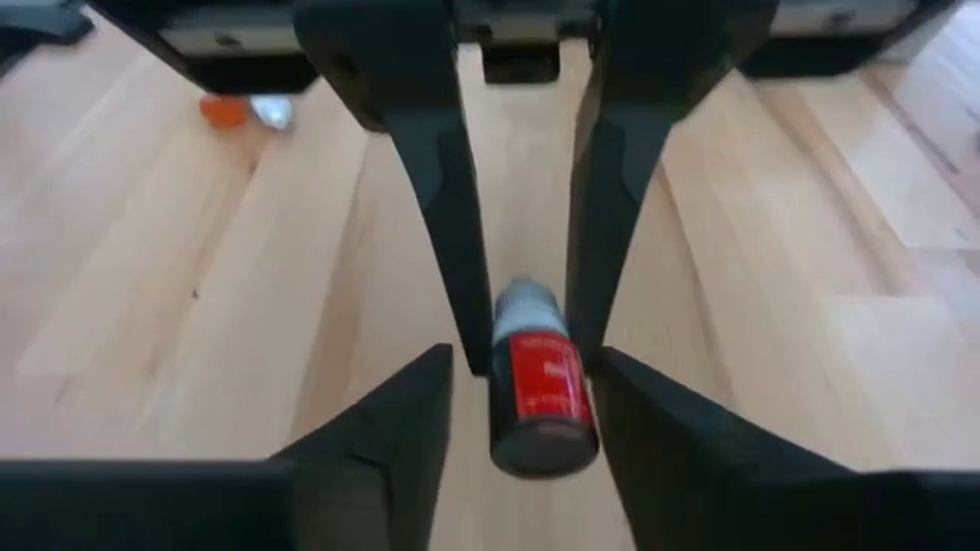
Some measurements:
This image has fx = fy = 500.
> Are my fingertips within 4 cm of the small dark bottle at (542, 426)? True or false?
True.
